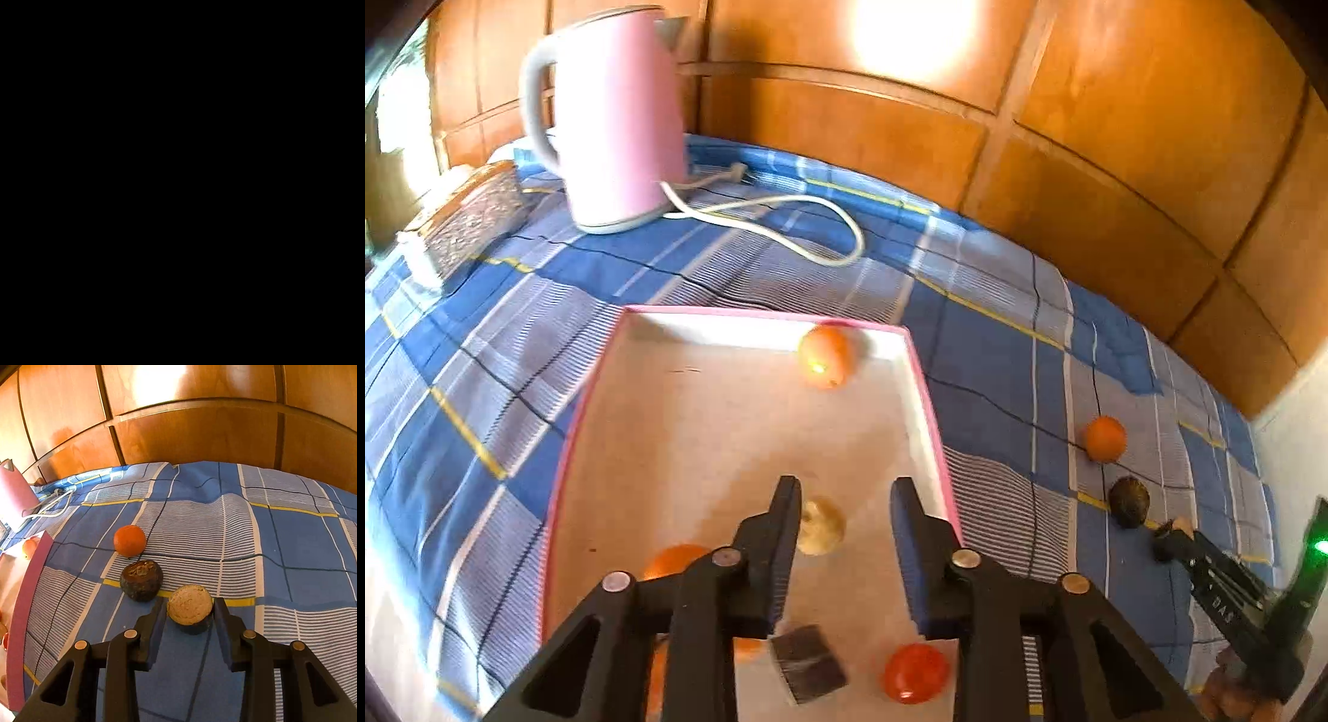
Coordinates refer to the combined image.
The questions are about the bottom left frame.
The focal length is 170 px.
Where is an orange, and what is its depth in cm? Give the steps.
Position in the image: (129, 541)
Edges: (126, 525), (133, 557)
Apparent span = √((133 - 126)² + (557 - 525)²) = 33 px
Physical span ≈ 3.7 cm
Distance = focal length × physical span / apparent span = 170 × 3.7 / 33 = 19.1 cm
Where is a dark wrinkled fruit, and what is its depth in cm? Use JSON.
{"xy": [141, 580], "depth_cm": 14.8}
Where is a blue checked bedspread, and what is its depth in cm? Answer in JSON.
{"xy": [303, 544], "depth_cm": 17.6}
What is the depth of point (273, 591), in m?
0.14
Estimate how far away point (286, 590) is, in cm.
14.0
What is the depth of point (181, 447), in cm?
32.8
